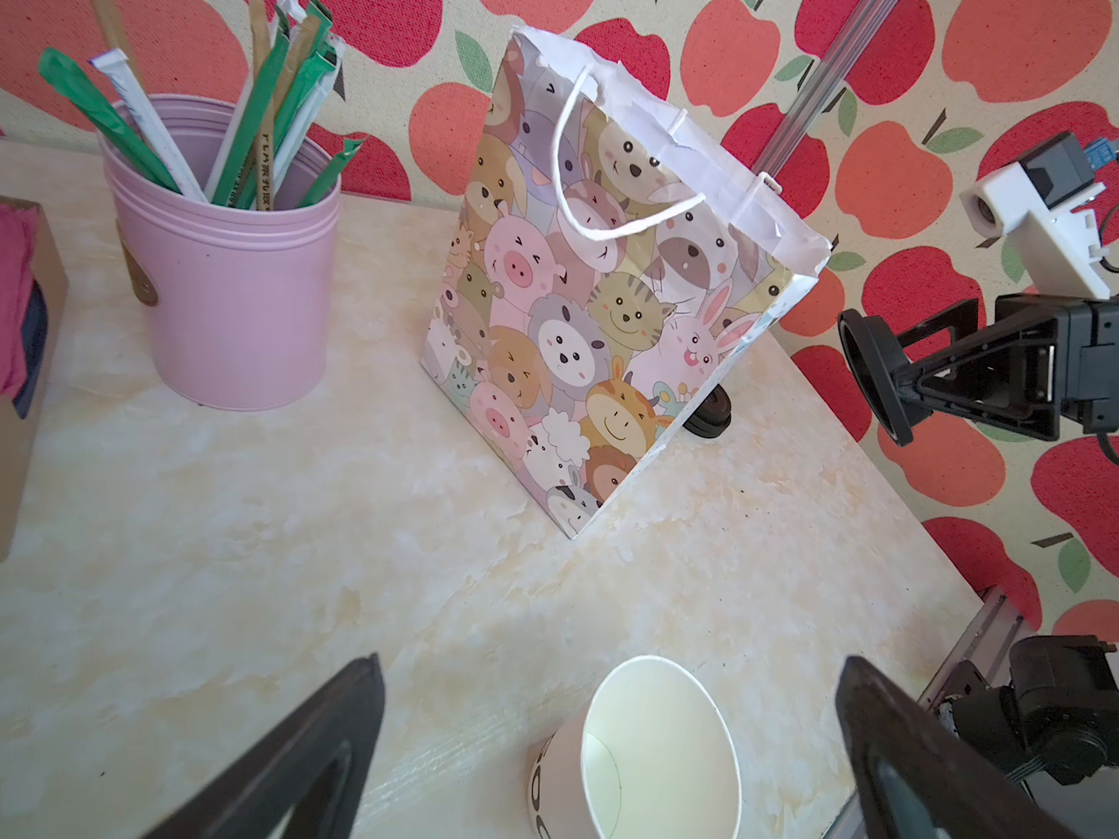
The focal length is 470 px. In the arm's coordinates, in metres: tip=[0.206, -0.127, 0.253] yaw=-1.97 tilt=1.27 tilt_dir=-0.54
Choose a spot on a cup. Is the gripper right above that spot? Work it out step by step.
Cup: pixel (634, 773)
Spot straight below the gripper: (409, 823)
Error right in the picture ≈ 0.138 m
Error up in the picture ≈ 0.028 m
Picture right, in the arm's axes = (cos(yaw), sin(yaw)) = (cos(-1.97), sin(-1.97)) = (-0.389, -0.921)
Picture up, in the arm's axes = (-sin(yaw), cos(yaw)) = (0.921, -0.389)
Move = error right × picture right + error up × picture up = 0.138 × (-0.389, -0.921) + 0.028 × (0.921, -0.389) = (-0.028, -0.138) m
New position = tip + move = (0.206, -0.127) + (-0.028, -0.138) = (0.178, -0.265) m
Length of the move = √((-0.028)² + (-0.138)²) = 0.141 m
Lined up (within 0.02 m)? 0.141 ≥ 0.02, so no
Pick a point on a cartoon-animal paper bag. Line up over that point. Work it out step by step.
Cartoon-animal paper bag: pixel (629, 257)
Spot straight below the gripper: (409, 823)
Error right in the picture ≈ 0.031 m
Error up in the picture ≈ 0.227 m
Picture right, in the arm's axes = (cos(yaw), sin(yaw)) = (cos(-1.97), sin(-1.97)) = (-0.389, -0.921)
Picture up, in the arm's axes = (-sin(yaw), cos(yaw)) = (0.921, -0.389)
Move = error right × picture right + error up × picture up = 0.031 × (-0.389, -0.921) + 0.227 × (0.921, -0.389) = (0.197, -0.117) m
New position = tip + move = (0.206, -0.127) + (0.197, -0.117) = (0.403, -0.244) m
Length of the move = √(0.197² + (-0.117)²) = 0.229 m
Lined up before the move (within 0.02 m)? 0.229 ≥ 0.02, so no
